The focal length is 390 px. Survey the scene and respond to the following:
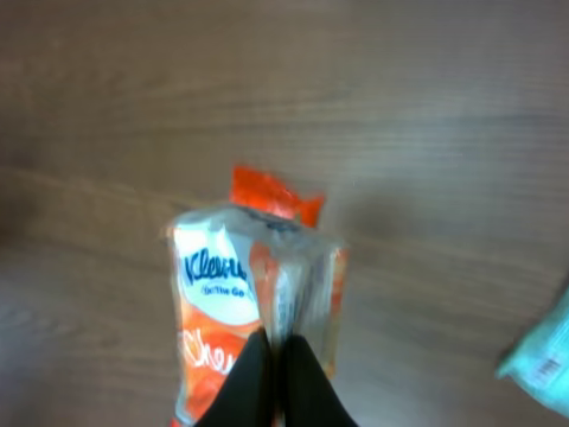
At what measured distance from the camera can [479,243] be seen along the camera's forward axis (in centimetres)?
31.7

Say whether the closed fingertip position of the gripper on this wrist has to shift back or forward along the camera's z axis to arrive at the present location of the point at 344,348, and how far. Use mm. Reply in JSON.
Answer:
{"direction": "forward", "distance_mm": 251}

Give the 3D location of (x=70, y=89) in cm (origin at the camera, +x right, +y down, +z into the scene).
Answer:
(-23.6, -13.7, 41.9)

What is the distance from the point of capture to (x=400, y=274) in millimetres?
333

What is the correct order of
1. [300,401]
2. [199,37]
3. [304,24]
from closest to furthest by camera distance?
[300,401], [304,24], [199,37]

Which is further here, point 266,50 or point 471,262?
point 266,50

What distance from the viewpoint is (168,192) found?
38.9cm

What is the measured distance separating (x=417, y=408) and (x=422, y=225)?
15.8 cm

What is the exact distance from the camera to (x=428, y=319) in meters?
0.328

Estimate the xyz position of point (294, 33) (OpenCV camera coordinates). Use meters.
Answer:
(0.009, -0.166, 0.354)

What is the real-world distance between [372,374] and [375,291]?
0.074 meters

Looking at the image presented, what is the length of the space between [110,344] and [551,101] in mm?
471

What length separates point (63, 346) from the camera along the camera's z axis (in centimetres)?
42.5

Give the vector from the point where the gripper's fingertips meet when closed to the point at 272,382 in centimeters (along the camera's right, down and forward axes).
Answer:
(-0.2, 0.0, -1.7)

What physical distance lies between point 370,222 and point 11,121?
1.383 feet

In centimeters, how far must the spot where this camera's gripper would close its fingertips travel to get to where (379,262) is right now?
25.7

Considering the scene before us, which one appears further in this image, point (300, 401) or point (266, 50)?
point (266, 50)

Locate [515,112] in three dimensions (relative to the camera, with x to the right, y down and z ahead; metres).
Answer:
(0.186, -0.082, 0.309)

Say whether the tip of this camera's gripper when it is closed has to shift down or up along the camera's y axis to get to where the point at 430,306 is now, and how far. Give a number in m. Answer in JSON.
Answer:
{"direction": "down", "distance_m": 0.045}

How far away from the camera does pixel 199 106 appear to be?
0.379 metres

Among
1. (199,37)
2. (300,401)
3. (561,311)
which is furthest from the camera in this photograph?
(199,37)

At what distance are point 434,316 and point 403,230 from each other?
77 mm

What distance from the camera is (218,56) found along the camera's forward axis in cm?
37.3

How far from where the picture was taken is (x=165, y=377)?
1.290 feet

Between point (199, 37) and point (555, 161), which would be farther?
point (199, 37)

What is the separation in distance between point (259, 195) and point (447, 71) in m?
0.191

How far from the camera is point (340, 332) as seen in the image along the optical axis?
34.7 cm
